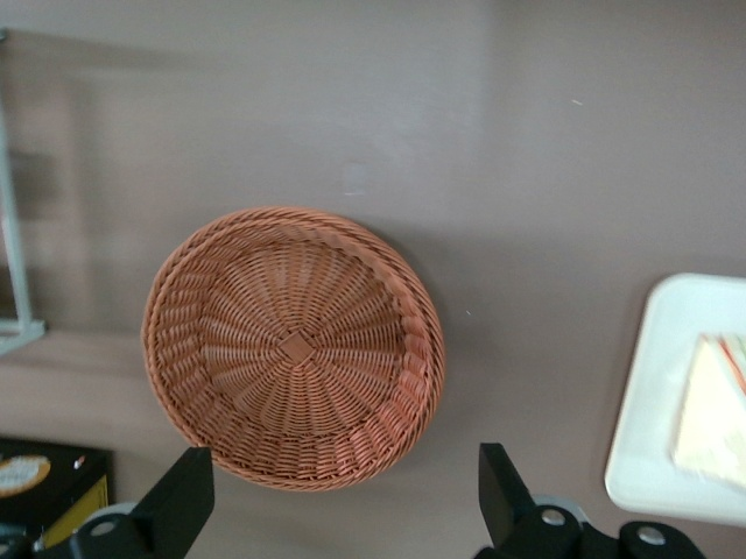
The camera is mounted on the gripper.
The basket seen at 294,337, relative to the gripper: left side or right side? Should be left.
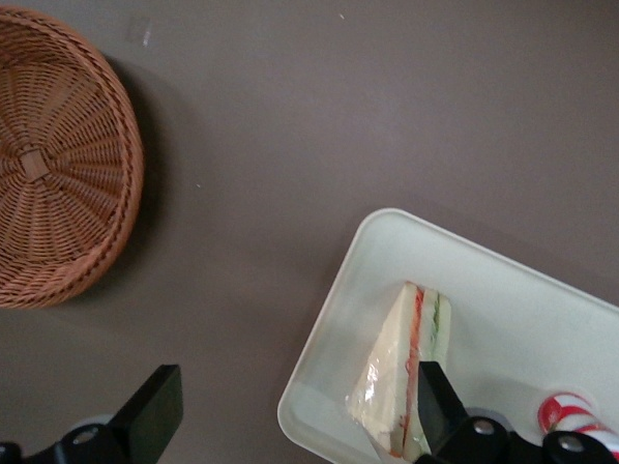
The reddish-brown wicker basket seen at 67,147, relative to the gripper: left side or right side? Should be left.
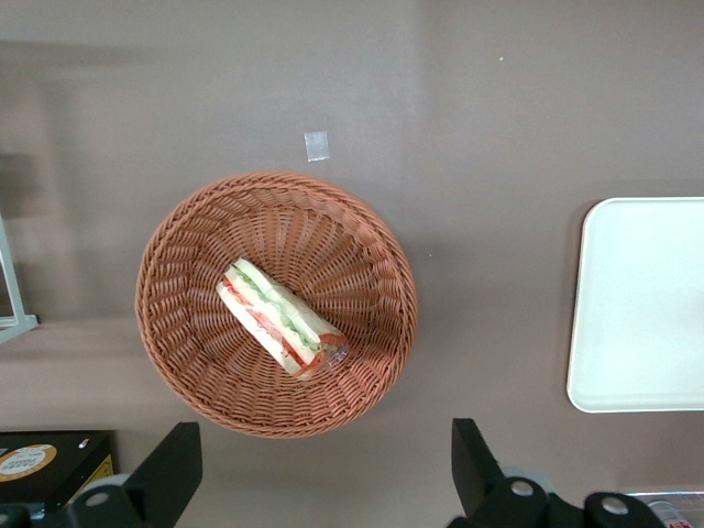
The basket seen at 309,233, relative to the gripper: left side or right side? Should be left.
